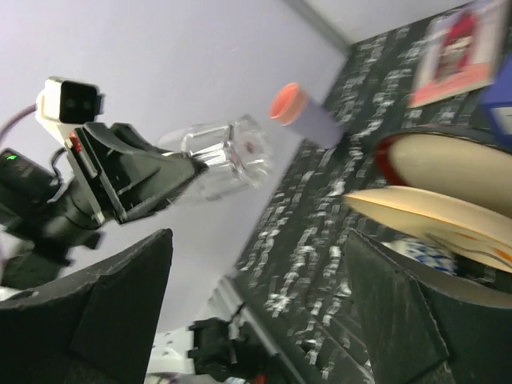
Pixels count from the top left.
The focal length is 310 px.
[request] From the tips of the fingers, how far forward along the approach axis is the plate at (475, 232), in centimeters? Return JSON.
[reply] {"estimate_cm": 3.6}
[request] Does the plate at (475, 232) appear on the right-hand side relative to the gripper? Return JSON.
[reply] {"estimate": true}
